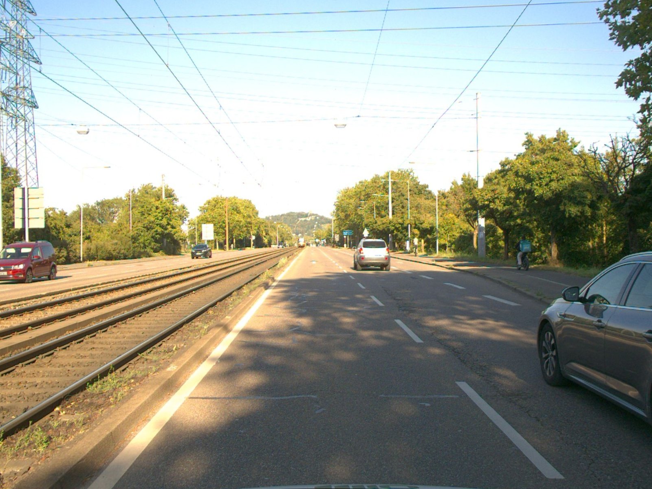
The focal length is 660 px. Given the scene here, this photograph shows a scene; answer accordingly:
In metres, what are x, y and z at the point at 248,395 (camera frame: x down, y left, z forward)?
(1.50, 0.81, 6.89)

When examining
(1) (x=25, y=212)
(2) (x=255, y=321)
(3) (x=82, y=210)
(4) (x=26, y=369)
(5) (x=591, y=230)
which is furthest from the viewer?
(3) (x=82, y=210)

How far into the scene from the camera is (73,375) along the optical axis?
28.5 ft

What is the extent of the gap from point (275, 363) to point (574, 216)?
969 inches

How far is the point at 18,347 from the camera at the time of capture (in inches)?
406

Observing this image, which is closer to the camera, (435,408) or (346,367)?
(435,408)

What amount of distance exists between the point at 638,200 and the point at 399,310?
915 centimetres

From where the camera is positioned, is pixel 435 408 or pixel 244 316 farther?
pixel 244 316

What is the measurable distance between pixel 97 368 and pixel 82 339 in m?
2.55

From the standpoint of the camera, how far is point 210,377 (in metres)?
7.86

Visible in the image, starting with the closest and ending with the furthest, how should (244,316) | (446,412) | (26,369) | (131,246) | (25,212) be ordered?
(446,412) < (26,369) < (244,316) < (25,212) < (131,246)

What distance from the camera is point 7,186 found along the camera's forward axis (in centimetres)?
5750

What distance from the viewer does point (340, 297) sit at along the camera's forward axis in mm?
19033

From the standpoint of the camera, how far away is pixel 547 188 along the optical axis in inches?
1156

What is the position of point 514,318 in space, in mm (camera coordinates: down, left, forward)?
(1449, -3895, 13583)

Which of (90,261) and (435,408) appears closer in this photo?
(435,408)

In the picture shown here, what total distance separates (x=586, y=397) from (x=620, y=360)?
107 cm

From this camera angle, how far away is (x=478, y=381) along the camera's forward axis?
7.49m

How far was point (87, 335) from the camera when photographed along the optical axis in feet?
38.5

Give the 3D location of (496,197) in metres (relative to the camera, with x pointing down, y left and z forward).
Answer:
(-2.71, -10.41, 40.05)

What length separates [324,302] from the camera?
17179mm

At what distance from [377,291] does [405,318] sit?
6799 mm

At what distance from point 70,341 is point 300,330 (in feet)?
12.7
